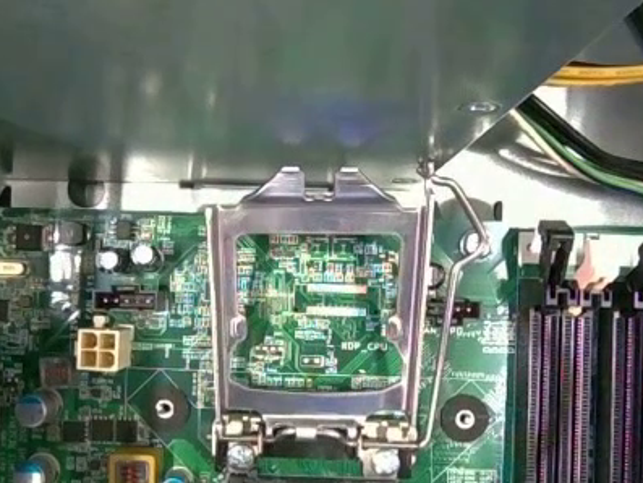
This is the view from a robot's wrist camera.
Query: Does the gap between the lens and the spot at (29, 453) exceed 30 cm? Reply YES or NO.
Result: NO
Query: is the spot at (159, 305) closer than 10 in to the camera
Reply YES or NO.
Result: YES
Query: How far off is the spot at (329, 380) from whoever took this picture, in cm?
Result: 16.0 cm
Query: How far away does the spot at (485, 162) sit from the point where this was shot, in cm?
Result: 17.6 cm
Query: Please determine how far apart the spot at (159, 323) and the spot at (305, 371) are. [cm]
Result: 3.9 cm
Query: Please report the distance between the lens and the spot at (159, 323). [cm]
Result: 15.9 cm
